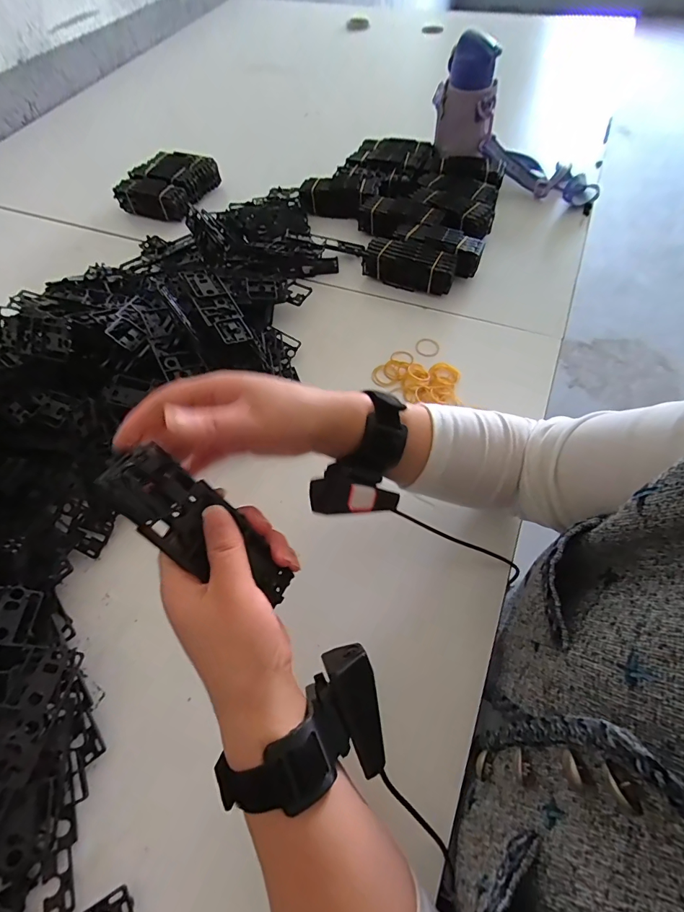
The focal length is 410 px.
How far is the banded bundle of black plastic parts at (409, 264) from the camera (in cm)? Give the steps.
Opposite edges: (362, 255), (454, 277)
Real size ≈ 13.3 cm
Size in the image = √((454 - 362)² + (277 - 255)²) = 95 px
Distance from the camera = focal length × real size / size in the image = 410 × 13.3 / 95 = 57.4 cm
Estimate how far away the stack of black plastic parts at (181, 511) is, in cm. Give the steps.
Opposite edges: (114, 457), (282, 600)
Real size ≈ 13.3 cm
Size in the image = √((282 - 114)² + (600 - 457)²) = 221 px
Distance from the camera = focal length × real size / size in the image = 410 × 13.3 / 221 = 24.7 cm
